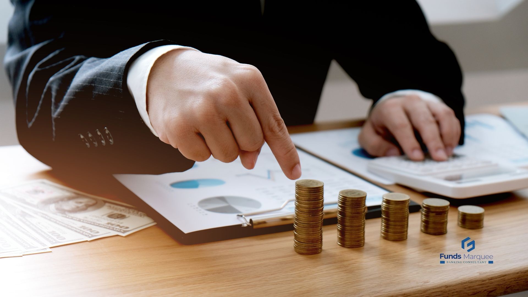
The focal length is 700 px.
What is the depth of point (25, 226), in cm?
65.0
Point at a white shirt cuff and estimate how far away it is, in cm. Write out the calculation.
Location: (142, 77)
Opposite edges: (141, 118), (155, 47)
Size in pixels = √((155 - 141)² + (118 - 47)²) = 72 px
Actual size ≈ 6.6 cm
Depth = focal length × actual size / size in pixels = 700 × 6.6 / 72 = 64.2 cm
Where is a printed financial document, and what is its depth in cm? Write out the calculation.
Location: (236, 190)
Opposite edges: (129, 189), (386, 190)
Size in pixels = √((386 - 129)² + (190 - 189)²) = 257 px
Actual size ≈ 27.3 cm
Depth = focal length × actual size / size in pixels = 700 × 27.3 / 257 = 74.4 cm
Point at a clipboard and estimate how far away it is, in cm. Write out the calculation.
Location: (250, 224)
Opposite edges: (131, 203), (421, 207)
Size in pixels = √((421 - 131)² + (207 - 203)²) = 290 px
Actual size ≈ 27.0 cm
Depth = focal length × actual size / size in pixels = 700 × 27.0 / 290 = 65.2 cm
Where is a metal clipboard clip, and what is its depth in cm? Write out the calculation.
Location: (281, 216)
Opposite edges: (237, 216), (337, 209)
Size in pixels = √((337 - 237)² + (216 - 209)²) = 100 px
Actual size ≈ 9.4 cm
Depth = focal length × actual size / size in pixels = 700 × 9.4 / 100 = 65.8 cm
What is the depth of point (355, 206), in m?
0.62
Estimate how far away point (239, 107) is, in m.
0.59
